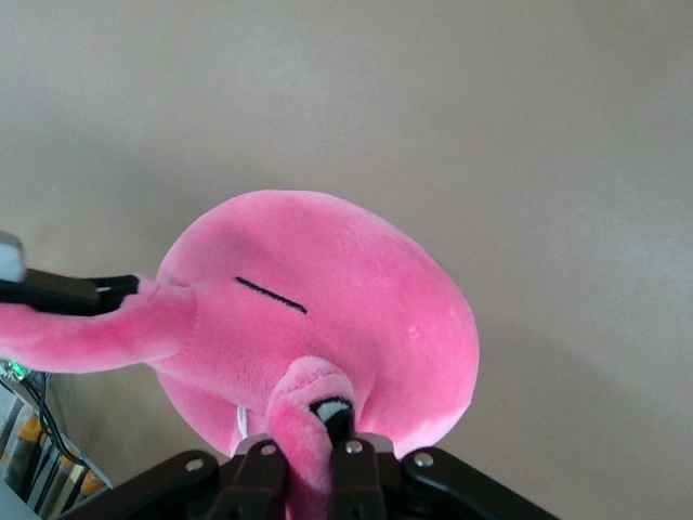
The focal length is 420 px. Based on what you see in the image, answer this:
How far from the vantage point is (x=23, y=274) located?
0.15 metres

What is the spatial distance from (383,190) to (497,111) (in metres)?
0.17

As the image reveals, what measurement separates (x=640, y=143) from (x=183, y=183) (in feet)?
2.11

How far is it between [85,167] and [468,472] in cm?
86.5

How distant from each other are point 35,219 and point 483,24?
0.87 meters

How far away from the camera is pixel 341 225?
178 mm

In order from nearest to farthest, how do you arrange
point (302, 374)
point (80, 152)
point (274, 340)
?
point (302, 374) < point (274, 340) < point (80, 152)

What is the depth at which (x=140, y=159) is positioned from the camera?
718 millimetres

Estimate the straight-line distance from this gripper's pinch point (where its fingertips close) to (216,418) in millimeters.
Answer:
45

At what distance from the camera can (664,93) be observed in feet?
1.52

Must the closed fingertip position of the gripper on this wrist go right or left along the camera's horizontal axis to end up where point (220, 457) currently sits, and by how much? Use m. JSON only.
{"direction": "left", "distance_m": 0.092}

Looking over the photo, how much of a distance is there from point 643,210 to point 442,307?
17.16 inches

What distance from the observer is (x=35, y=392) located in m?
0.80

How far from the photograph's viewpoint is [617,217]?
485mm

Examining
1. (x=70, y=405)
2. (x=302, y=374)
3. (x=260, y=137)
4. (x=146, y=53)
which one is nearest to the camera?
(x=302, y=374)

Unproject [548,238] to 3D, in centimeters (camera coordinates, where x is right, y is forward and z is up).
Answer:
(24.4, 51.1, 2.8)

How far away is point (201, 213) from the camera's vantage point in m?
0.68

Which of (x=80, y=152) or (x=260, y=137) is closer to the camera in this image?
(x=260, y=137)

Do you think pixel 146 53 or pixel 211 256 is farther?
pixel 146 53

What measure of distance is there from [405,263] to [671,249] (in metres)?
0.45

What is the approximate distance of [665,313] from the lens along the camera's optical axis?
0.47 m

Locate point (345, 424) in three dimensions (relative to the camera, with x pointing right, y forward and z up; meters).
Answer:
(-0.001, 0.129, -0.050)

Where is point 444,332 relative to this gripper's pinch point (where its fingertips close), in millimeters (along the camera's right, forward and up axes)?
(49, 3, 32)

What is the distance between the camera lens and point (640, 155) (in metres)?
0.47

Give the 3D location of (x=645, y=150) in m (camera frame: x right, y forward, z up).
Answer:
(0.337, 0.471, 0.127)

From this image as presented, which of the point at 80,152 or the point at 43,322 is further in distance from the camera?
the point at 80,152

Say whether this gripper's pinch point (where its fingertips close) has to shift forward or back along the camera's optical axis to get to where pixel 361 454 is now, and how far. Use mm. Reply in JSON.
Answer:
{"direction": "back", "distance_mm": 50}
